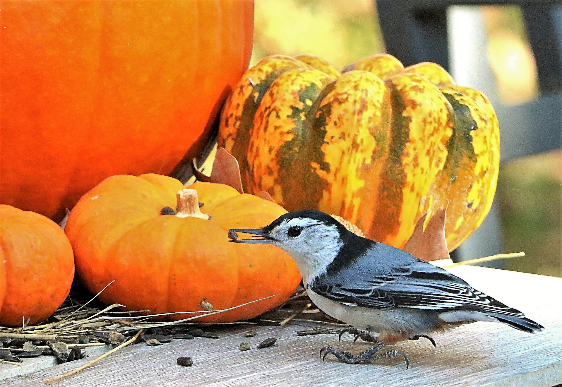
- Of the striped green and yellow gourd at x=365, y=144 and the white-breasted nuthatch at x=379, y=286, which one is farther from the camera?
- the striped green and yellow gourd
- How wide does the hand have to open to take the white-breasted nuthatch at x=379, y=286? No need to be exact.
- 5 cm
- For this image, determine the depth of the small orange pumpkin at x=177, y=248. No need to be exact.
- 42 cm
